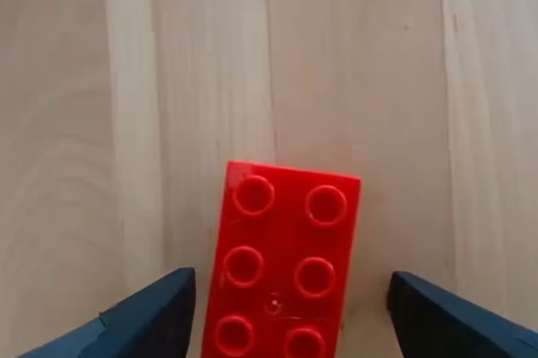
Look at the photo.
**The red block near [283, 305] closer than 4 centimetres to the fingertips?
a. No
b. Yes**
b.

